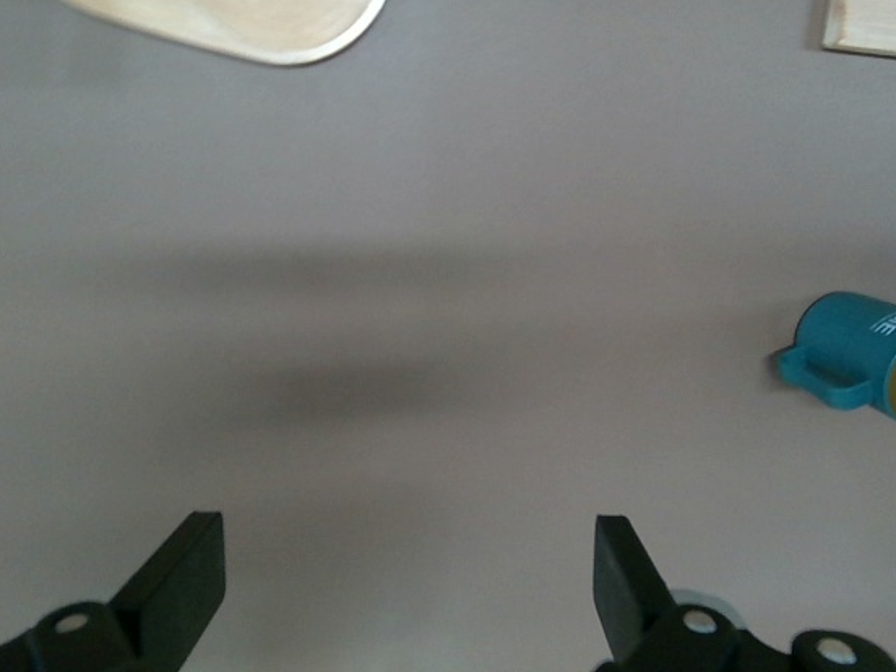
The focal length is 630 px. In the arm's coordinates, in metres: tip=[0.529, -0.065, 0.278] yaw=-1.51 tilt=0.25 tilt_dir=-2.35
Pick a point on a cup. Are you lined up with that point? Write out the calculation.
Cup: pixel (862, 351)
Where the gripper would land: (366, 271)
Gap right in the picture ≈ 0.349 m
Gap up in the picture ≈ -0.064 m
Picture right, in the arm's axes = (cos(yaw), sin(yaw)) = (cos(-1.51), sin(-1.51)) = (0.061, -0.998)
Picture up, in the arm's axes = (-sin(yaw), cos(yaw)) = (0.998, 0.061)
Move = gap right × picture right + gap up × picture up = 0.349 × (0.061, -0.998) + (-0.064) × (0.998, 0.061) = (-0.043, -0.352) m
Target = tip + move = (0.529, -0.065) + (-0.043, -0.352) = (0.486, -0.417) m
Distance to move = √((-0.043)² + (-0.352)²) = 0.355 m
Lined up (within 0.02 m)? 0.355 ≥ 0.02, so no
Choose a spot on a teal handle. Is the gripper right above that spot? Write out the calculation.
Teal handle: pixel (797, 372)
Where the gripper would land: (366, 271)
Gap right in the picture ≈ 0.327 m
Gap up in the picture ≈ -0.094 m
Picture right, in the arm's axes = (cos(yaw), sin(yaw)) = (cos(-1.51), sin(-1.51)) = (0.061, -0.998)
Picture up, in the arm's axes = (-sin(yaw), cos(yaw)) = (0.998, 0.061)
Move = gap right × picture right + gap up × picture up = 0.327 × (0.061, -0.998) + (-0.094) × (0.998, 0.061) = (-0.074, -0.332) m
Target = tip + move = (0.529, -0.065) + (-0.074, -0.332) = (0.455, -0.397) m
Distance to move = √((-0.074)² + (-0.332)²) = 0.340 m
Lined up (within 0.02 m)? 0.340 ≥ 0.02, so no
